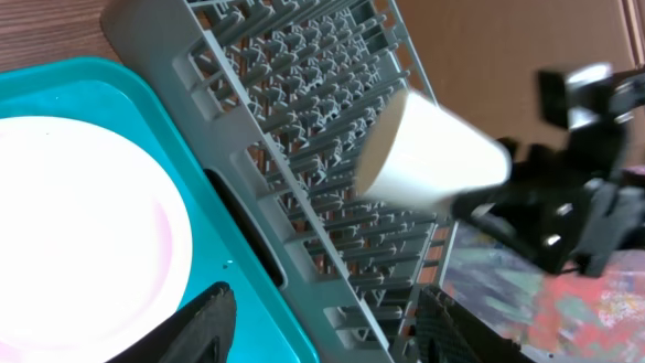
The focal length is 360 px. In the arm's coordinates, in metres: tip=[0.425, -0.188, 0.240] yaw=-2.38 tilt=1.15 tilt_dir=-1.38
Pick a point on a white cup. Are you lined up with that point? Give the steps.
White cup: pixel (430, 159)
Spot straight below the gripper: (47, 316)
Gap right in the image ~ 0.115 m
Gap up in the image ~ 0.090 m
Image right, in the arm's axes = (cos(yaw), sin(yaw)) = (cos(-2.38), sin(-2.38)) = (-0.724, -0.690)
Image up, in the arm's axes = (-sin(yaw), cos(yaw)) = (0.690, -0.724)
Move = gap right * image right + gap up * image up = 0.115 * (-0.724, -0.690) + 0.090 * (0.690, -0.724) = (-0.021, -0.145) m
Target = tip + move = (0.425, -0.188) + (-0.021, -0.145) = (0.404, -0.333) m
Distance to move = sqrt((-0.021)**2 + (-0.145)**2) = 0.147 m
Lined up (within 0.02 m)? 0.147 >= 0.02, so no
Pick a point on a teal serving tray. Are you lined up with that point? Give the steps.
Teal serving tray: pixel (85, 88)
Spot straight below the gripper: (47, 316)
Gap right in the image ~ -0.020 m (as if seen from straight overhead; perspective puts the point's pixel right of the landing spot)
Gap up in the image ~ 0.176 m
Image right, in the arm's axes = (cos(yaw), sin(yaw)) = (cos(-2.38), sin(-2.38)) = (-0.724, -0.690)
Image up, in the arm's axes = (-sin(yaw), cos(yaw)) = (0.690, -0.724)
Move = gap right * image right + gap up * image up = -0.020 * (-0.724, -0.690) + 0.176 * (0.690, -0.724) = (0.136, -0.114) m
Target = tip + move = (0.425, -0.188) + (0.136, -0.114) = (0.561, -0.302) m
Distance to move = sqrt(0.136**2 + (-0.114)**2) = 0.177 m
Lined up (within 0.02 m)? 0.177 >= 0.02, so no
